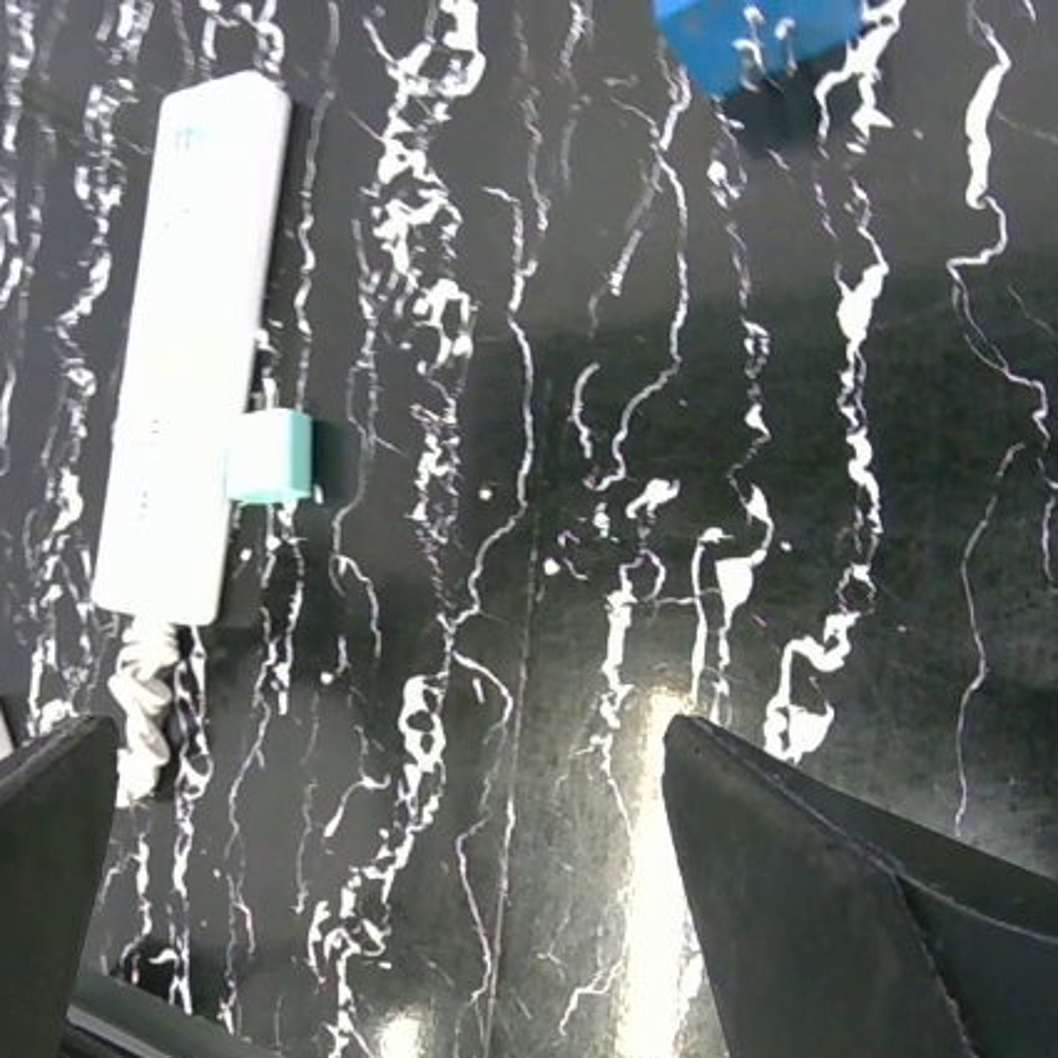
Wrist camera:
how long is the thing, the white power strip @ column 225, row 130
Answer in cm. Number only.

29.9

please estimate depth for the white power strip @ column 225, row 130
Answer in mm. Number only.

526

